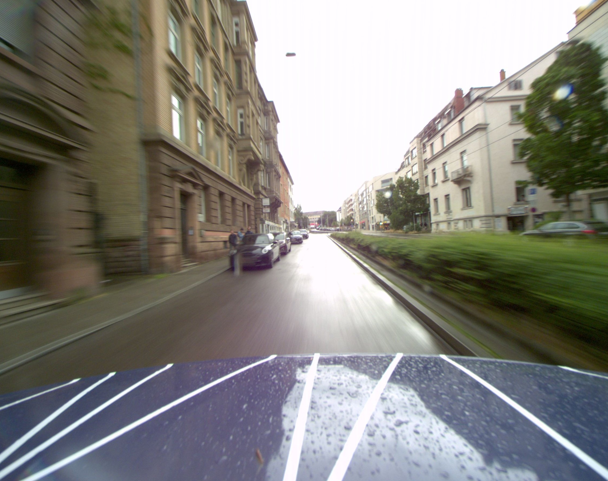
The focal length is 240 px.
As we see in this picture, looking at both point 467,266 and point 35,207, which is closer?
point 467,266

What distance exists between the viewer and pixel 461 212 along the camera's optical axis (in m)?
28.1

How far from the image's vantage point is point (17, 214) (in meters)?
5.25

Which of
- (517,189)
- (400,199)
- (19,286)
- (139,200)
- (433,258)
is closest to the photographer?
(433,258)

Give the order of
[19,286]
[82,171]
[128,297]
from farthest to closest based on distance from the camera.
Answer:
[128,297] → [82,171] → [19,286]

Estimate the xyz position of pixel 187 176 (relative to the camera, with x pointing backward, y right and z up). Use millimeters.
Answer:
(-10715, -4939, 2735)

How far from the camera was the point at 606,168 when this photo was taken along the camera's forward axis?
1332 centimetres

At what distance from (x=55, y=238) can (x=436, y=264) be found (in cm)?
787

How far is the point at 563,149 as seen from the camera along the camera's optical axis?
13.8 metres

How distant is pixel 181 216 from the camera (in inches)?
430

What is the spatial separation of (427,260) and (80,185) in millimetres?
8145

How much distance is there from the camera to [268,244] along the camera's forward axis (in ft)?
41.5

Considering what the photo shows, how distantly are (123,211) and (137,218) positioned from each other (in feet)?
1.94

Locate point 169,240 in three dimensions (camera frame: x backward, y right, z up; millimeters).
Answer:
(-9472, -4975, 31)

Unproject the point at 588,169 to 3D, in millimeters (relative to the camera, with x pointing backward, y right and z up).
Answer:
(-13505, 17082, 4220)

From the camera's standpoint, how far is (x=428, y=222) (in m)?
44.7

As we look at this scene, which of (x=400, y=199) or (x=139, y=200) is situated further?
(x=400, y=199)

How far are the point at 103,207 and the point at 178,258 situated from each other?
3081mm

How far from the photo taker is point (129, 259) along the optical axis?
9.16m

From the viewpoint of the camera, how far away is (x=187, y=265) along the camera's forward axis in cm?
1124

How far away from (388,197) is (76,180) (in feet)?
171

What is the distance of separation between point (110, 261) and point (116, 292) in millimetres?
2520

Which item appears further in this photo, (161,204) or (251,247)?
(251,247)
